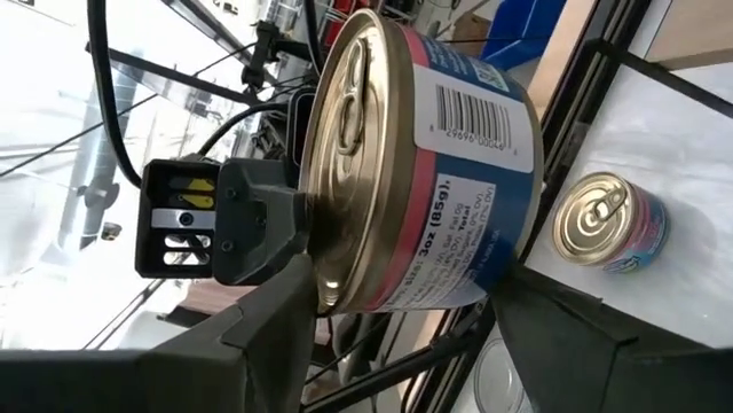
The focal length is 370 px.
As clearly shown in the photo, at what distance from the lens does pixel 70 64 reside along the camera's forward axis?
2941mm

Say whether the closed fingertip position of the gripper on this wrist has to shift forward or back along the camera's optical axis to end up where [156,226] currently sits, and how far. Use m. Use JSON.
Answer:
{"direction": "forward", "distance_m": 0.068}

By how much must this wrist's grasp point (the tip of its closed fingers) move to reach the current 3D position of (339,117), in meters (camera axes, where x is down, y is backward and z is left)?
(-0.047, -0.010, 0.020)

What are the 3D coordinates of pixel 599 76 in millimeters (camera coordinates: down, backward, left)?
(-146, -411, -257)

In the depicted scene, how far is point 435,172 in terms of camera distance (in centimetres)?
8.4

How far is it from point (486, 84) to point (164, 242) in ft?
0.528

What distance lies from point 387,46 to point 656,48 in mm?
167

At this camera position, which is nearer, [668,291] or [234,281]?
[234,281]

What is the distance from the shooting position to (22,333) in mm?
2969

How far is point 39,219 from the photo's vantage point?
2.965m

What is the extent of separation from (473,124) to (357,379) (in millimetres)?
456

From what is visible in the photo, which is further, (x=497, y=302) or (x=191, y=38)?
(x=191, y=38)

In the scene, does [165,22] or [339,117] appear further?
[165,22]

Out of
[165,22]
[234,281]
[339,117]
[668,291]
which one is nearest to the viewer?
[339,117]

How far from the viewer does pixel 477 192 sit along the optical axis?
0.087 metres

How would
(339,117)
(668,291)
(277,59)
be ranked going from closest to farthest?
(339,117), (668,291), (277,59)

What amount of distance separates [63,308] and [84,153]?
4.435ft

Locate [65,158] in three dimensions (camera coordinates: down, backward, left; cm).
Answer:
(-39.7, -303.0, 252.3)

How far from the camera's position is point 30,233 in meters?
2.929

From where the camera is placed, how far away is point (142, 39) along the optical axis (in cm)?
319.4

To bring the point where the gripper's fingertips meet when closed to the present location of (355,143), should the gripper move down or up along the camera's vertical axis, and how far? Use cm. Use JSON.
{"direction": "up", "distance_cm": 3.7}

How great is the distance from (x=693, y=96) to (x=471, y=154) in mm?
347

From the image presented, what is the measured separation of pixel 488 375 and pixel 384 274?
0.369 metres

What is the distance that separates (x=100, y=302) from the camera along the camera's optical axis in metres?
3.381

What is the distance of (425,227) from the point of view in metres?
0.087

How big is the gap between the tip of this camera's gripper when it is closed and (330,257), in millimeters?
23

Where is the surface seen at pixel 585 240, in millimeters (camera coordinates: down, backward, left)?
(29, -320, -187)
